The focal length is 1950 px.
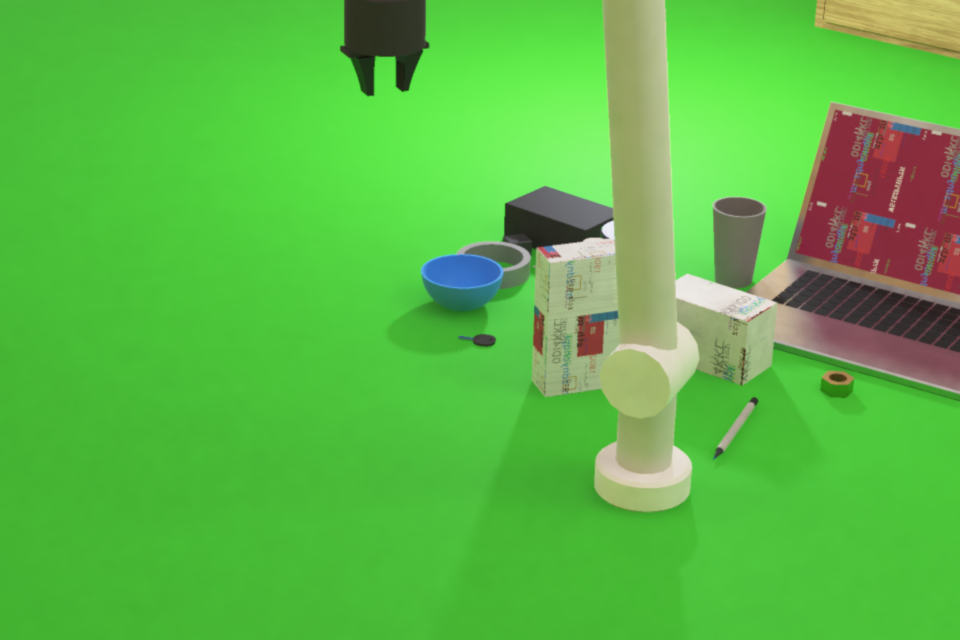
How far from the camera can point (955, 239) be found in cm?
240.7

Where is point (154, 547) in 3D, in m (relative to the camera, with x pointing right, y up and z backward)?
(-0.315, -0.220, -1.891)

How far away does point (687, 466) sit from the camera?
77.99 inches

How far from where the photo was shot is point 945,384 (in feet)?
7.228

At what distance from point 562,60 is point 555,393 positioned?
118.1cm

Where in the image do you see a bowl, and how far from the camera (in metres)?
(462,281), 2.421 metres

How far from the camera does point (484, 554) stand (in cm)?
189.1

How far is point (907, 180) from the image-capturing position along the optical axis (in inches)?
96.15

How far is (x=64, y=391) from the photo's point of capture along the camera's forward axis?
2172 mm

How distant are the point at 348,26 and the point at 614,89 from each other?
279mm

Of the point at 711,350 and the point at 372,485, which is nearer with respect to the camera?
the point at 372,485

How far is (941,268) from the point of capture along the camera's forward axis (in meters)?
2.412

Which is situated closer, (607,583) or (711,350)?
(607,583)

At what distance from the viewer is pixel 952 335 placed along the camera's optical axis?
2316 mm

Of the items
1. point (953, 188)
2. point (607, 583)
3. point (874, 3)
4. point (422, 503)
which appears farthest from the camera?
point (874, 3)

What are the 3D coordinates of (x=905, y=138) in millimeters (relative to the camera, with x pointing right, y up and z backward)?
(533, 227, -2448)

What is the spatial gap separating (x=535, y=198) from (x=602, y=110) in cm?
50.2

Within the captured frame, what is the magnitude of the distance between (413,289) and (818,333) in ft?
1.641
